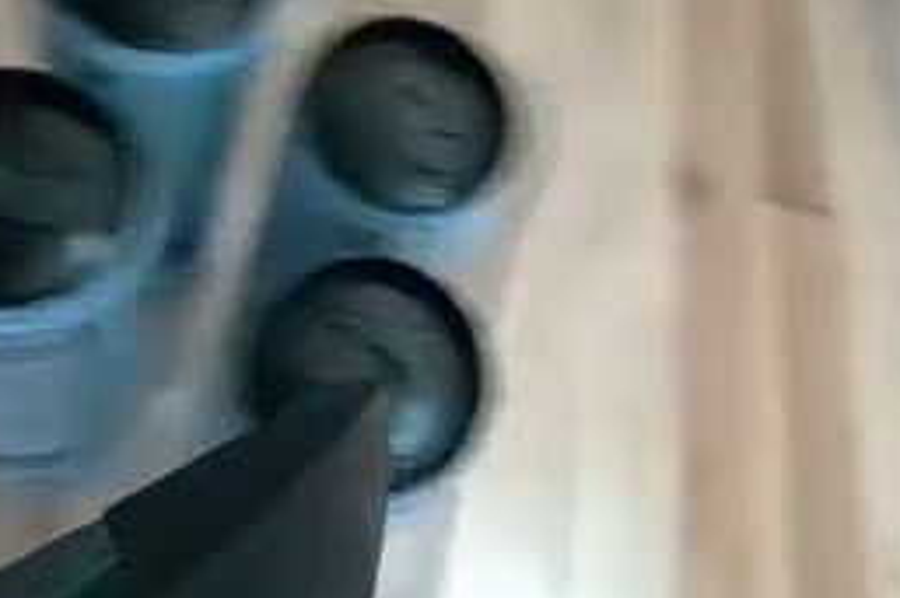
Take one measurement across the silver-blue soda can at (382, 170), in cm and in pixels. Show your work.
True size ≈ 4.9 cm
Edge pixels: (289, 143), (497, 205)
Size in the image = sqrt((497 - 289)^2 + (205 - 143)^2) = 217 px
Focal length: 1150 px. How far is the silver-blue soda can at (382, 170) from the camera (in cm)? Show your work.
Distance = focal length * true size / size in the image = 1150 * 4.9 / 217 = 26.0 cm
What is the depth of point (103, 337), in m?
0.253
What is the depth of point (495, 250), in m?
0.447
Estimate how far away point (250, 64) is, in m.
0.276
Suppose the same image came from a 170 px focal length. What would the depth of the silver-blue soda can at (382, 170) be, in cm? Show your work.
Distance = focal length * true size / size in the image = 170 * 4.9 / 217 = 3.8 cm
